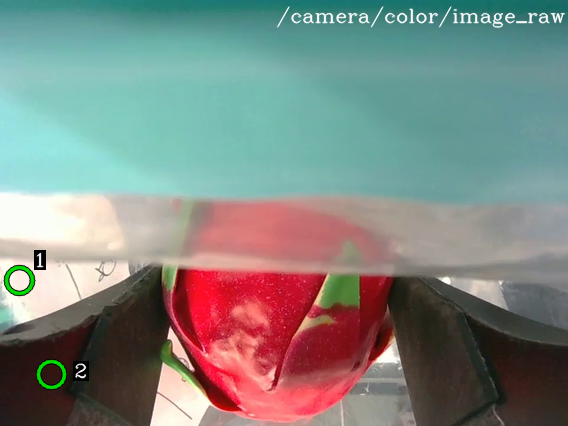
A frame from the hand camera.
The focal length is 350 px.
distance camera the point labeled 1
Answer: 30.3 cm
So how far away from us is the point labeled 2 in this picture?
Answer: 3.1 cm
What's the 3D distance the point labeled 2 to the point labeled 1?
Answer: 34.8 cm
